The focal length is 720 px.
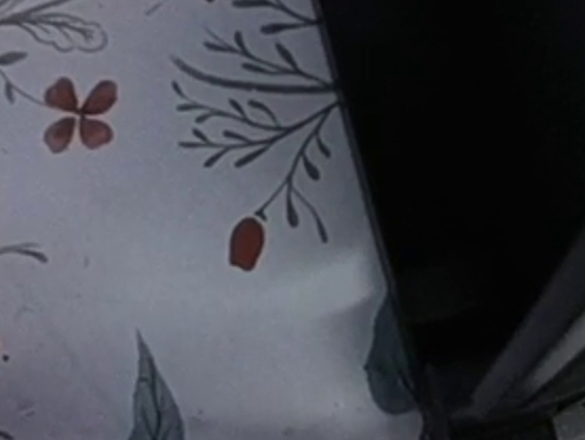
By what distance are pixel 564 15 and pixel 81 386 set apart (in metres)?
0.098

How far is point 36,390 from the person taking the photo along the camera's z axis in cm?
11.3

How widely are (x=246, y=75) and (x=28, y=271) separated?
4.9 centimetres

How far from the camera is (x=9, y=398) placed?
0.113 m

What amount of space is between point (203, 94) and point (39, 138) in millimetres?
29

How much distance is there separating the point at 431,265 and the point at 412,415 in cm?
2.5

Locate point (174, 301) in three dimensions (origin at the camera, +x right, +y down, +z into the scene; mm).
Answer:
(-19, 13, 114)

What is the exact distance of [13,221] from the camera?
11.6 cm

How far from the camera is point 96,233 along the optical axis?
0.116 m

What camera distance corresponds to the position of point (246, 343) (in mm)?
113

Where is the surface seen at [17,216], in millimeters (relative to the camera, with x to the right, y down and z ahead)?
(-46, 0, 116)

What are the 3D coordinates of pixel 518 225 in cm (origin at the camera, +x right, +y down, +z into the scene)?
(3.4, 0.1, 10.4)

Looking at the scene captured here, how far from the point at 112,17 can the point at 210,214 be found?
39 mm

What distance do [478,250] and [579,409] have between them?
2.9 centimetres

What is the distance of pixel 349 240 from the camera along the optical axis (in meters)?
0.115

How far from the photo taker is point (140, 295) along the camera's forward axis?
0.114 meters

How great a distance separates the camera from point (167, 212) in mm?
116

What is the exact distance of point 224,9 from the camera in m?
0.120
